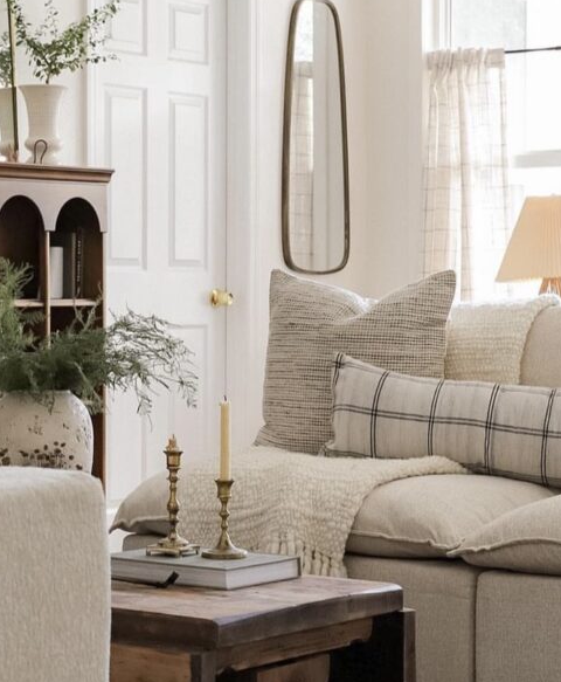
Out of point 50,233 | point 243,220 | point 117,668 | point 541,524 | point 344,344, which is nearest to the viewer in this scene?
point 117,668

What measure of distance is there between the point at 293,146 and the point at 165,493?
2720 millimetres

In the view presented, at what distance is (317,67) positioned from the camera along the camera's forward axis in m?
6.35

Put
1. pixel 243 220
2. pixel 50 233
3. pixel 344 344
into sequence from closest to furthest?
pixel 344 344, pixel 50 233, pixel 243 220

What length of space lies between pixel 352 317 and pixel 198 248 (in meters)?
1.86

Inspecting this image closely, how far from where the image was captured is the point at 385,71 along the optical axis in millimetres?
6549

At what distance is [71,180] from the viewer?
4.89 m

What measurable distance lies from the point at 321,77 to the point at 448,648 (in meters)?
3.45

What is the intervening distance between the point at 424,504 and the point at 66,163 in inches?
94.6

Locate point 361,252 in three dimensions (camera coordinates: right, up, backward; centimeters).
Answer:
(34, 37, -655)

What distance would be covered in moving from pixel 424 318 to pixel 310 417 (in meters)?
0.40

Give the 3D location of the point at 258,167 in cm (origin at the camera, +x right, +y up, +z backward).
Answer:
(-8, 67, -610)

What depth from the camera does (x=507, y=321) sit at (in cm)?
409

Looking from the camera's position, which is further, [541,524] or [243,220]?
[243,220]

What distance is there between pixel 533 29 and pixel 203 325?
5.81 feet

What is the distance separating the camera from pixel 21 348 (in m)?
3.00

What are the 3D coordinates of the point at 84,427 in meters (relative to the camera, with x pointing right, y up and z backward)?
(-0.37, -0.16, -2.93)

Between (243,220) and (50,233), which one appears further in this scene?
(243,220)

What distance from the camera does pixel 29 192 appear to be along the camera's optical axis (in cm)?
477

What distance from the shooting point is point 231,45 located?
6066mm

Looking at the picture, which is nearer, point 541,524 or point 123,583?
point 123,583

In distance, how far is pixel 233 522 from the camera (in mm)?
3627

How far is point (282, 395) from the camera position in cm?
419
